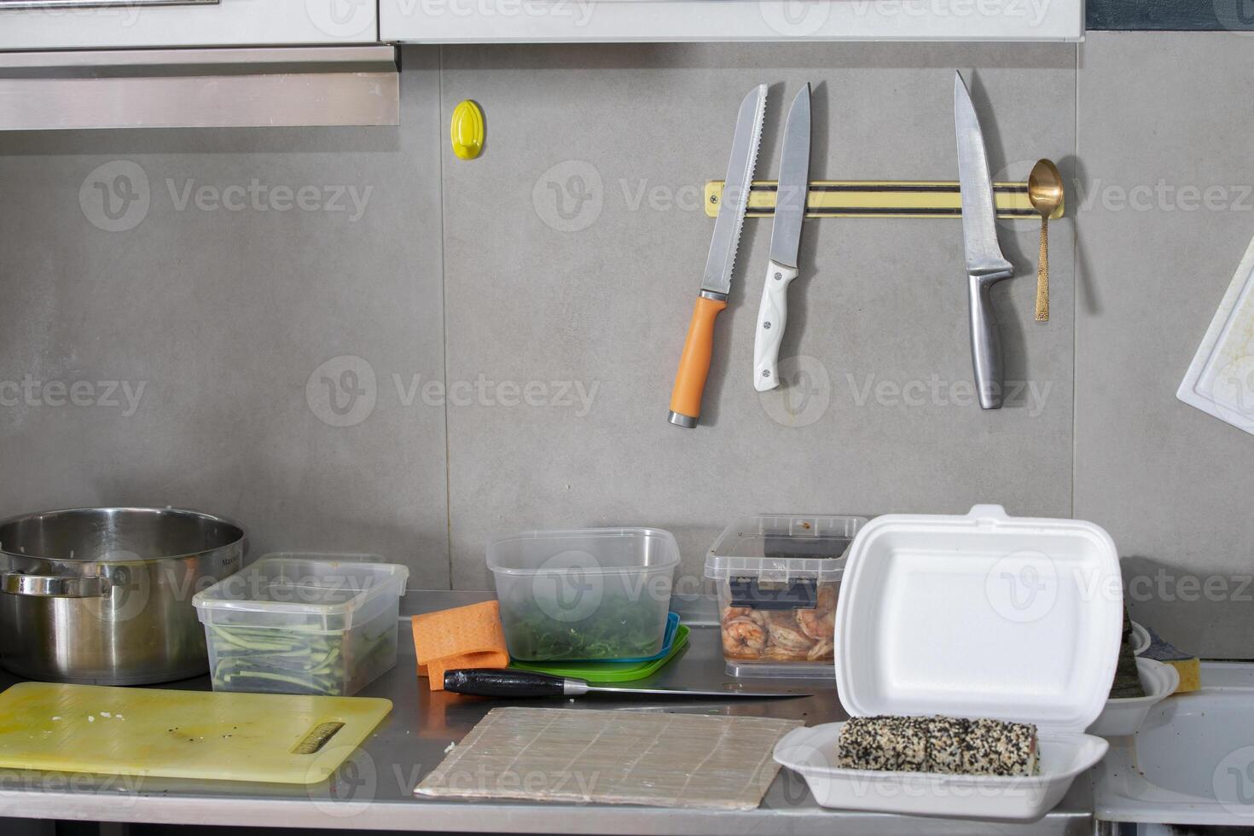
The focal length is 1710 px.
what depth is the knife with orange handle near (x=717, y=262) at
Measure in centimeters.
That's 150.1 cm.

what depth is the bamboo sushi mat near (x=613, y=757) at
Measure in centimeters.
That's 123.1 cm.

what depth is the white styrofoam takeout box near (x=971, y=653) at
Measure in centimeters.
That's 129.4 cm.

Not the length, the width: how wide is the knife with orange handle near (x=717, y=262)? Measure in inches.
It measures about 1.0 in.

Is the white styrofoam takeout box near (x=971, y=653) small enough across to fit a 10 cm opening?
No.

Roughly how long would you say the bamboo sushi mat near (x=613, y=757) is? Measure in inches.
around 10.2 in

